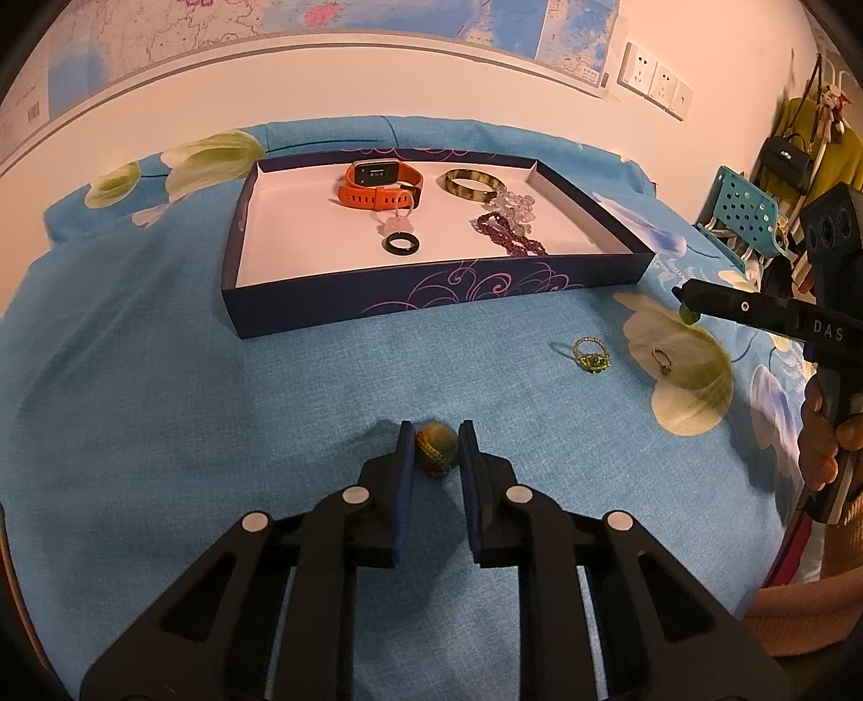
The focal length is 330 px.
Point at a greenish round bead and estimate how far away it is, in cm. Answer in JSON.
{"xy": [436, 446], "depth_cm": 12.0}
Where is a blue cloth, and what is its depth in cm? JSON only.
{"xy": [216, 410], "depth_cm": 12.0}
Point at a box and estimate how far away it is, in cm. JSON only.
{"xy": [432, 294], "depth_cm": 17.2}
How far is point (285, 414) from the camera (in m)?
0.126
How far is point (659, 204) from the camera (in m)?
0.453
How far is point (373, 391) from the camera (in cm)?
14.2
